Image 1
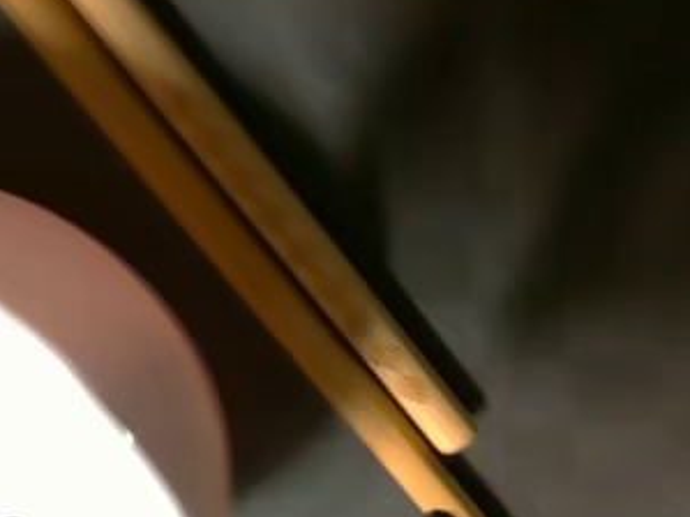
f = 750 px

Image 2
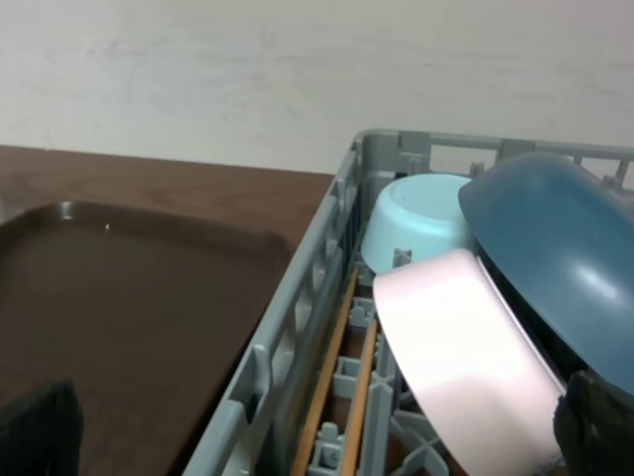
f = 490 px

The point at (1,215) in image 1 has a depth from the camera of 104mm.
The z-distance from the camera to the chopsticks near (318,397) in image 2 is 284mm.
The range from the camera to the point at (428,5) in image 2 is 518mm.
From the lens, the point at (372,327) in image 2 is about 343mm away.
